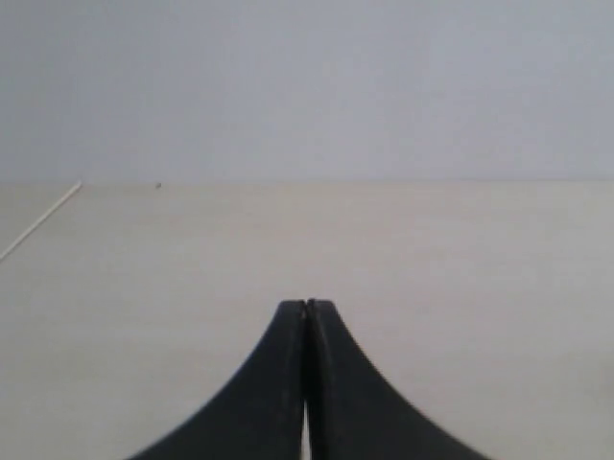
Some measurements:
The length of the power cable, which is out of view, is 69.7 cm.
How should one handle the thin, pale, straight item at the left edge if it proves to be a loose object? It should be grasped gently near its middle and lifted slowly so that it remains balanced.
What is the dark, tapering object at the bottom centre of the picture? It appears to be the gripper of the device that carries the camera.
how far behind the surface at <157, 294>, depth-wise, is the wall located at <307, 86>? 0.092 metres
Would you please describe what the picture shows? The picture shows a dark, pointed gripper in front of a plain, pale beige surface, with a light bluish-grey wall behind it and a thin pale line at the left.
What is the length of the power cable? 69.7 cm
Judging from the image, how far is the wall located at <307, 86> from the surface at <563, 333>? 0.315 metres
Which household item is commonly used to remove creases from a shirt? A clothes iron
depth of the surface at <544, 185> 0.521 metres
